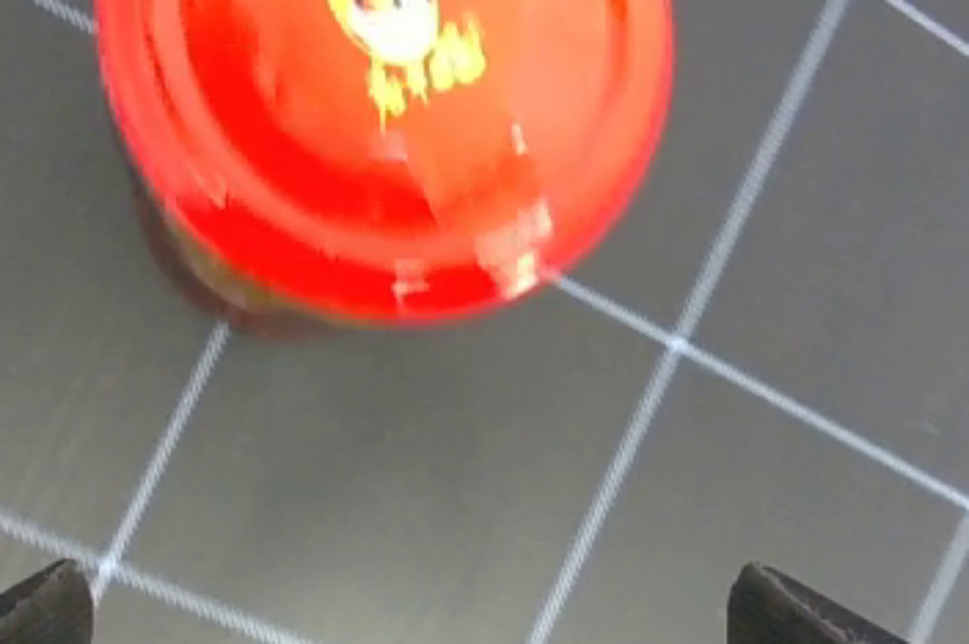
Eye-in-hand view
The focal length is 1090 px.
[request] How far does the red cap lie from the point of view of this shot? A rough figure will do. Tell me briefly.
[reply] From the viewpoint of this photo, the red cap is 5 in away.
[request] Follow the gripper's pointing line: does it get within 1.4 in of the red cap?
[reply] no
